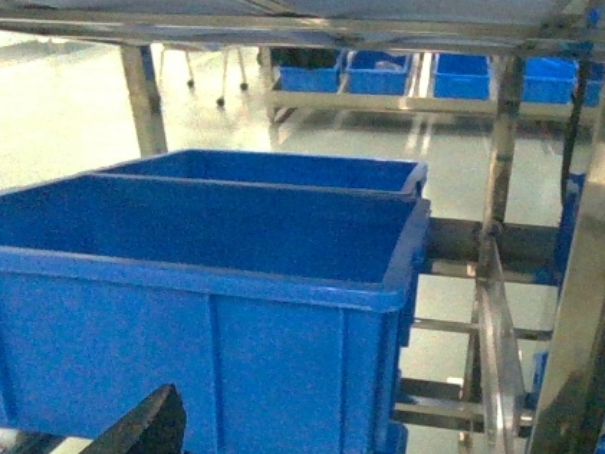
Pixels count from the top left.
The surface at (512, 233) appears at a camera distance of 40.7 inches.
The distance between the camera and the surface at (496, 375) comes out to 23.6 inches.
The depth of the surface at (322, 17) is 18.9 inches.
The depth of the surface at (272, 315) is 16.3 inches.
